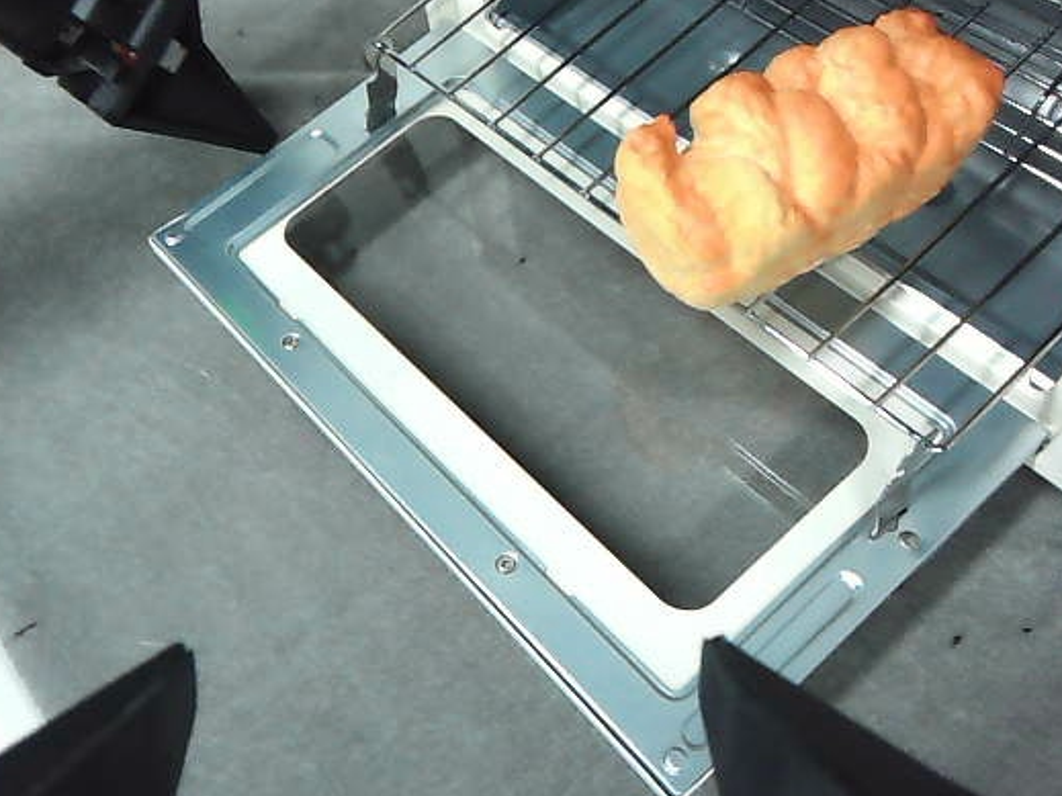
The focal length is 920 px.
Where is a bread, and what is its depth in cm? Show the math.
Pixel: (819, 150)
Edges: (770, 65), (860, 241)
Size in the image = √((860 - 770)² + (241 - 65)²) = 198 px
Real size ≈ 5.7 cm
Distance = focal length × real size / size in the image = 920 × 5.7 / 198 = 26.5 cm
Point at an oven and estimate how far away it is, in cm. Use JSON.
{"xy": [649, 477], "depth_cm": 34.6}
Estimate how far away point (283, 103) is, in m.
0.464
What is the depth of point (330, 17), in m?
0.486
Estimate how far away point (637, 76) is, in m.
0.389
